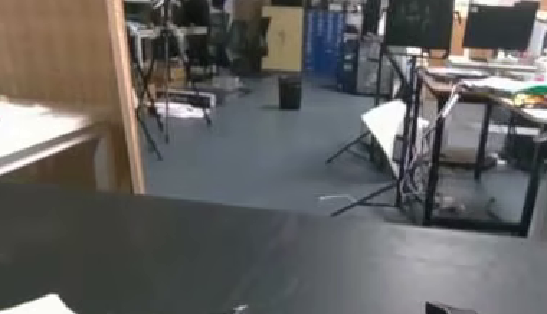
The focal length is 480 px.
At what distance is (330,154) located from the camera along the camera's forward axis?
12.371 ft

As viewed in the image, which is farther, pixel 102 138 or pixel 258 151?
pixel 258 151

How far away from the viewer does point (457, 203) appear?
9.079 ft

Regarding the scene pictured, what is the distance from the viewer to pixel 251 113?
5136 mm

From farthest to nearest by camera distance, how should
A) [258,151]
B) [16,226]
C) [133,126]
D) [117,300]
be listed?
[258,151] → [133,126] → [16,226] → [117,300]

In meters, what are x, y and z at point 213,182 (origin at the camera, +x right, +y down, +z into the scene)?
(-0.378, 0.169, 3.117)

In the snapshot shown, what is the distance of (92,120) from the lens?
1286mm

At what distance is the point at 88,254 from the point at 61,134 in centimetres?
68.0

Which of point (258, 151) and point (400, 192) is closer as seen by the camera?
point (400, 192)

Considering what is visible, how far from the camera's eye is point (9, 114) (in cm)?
120.9

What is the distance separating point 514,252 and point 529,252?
0.019 metres

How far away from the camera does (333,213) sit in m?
2.645

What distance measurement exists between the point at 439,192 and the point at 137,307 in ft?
9.014

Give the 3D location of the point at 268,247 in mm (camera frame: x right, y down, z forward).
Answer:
(-5, 111, 579)

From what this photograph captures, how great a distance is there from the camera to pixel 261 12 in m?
7.208

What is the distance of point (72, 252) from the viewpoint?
56.7cm

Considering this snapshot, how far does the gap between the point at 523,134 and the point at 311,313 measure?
369.9cm

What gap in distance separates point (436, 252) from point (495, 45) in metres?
3.563

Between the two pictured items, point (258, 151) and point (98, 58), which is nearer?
point (98, 58)

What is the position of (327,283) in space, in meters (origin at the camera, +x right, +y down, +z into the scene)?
(0.059, 0.136, 0.499)

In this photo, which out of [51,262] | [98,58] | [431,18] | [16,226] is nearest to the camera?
[51,262]

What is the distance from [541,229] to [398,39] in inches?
42.00

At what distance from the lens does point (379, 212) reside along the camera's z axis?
103.14 inches
